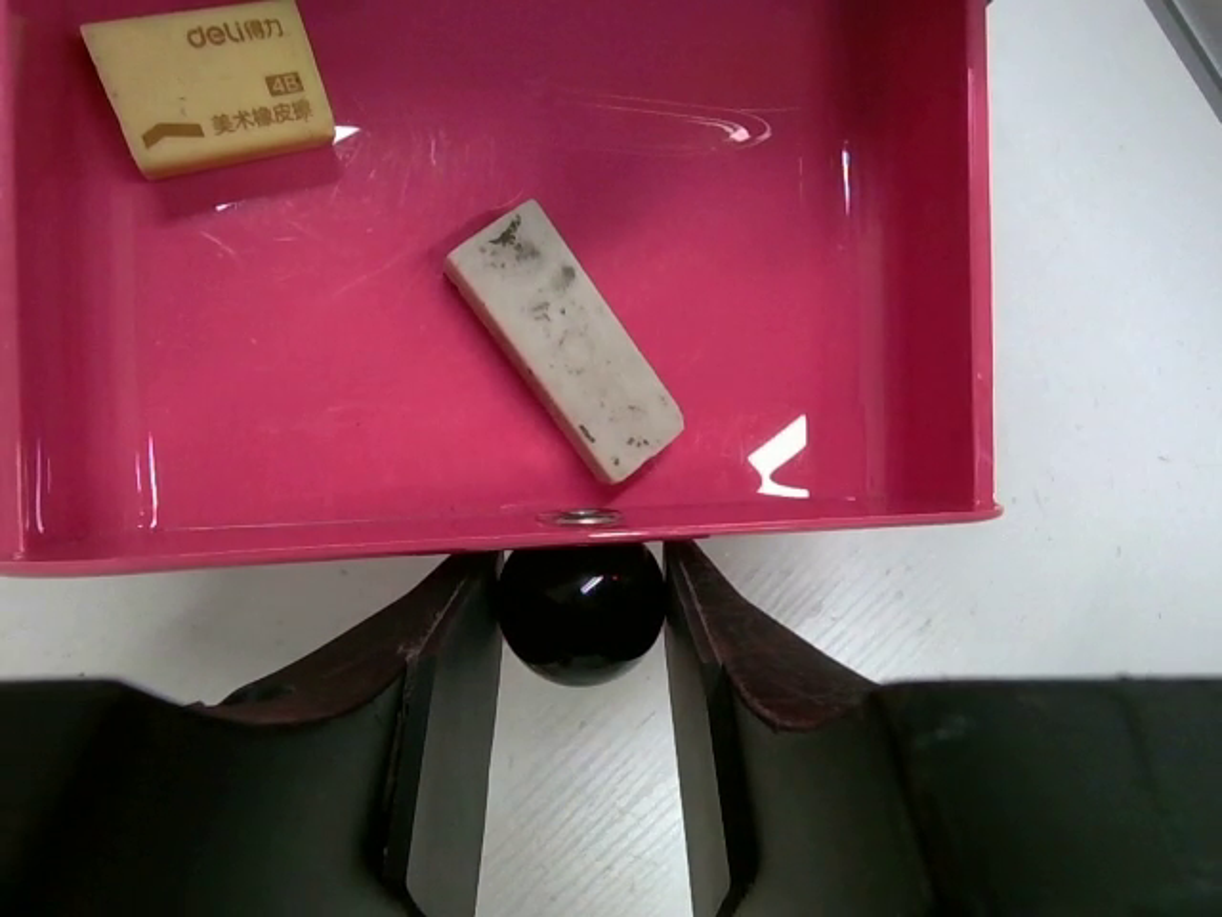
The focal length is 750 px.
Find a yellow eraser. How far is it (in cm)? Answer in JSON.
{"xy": [210, 86], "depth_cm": 12.0}
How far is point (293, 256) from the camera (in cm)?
13.4
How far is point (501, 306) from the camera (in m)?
0.138
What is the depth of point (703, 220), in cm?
16.1
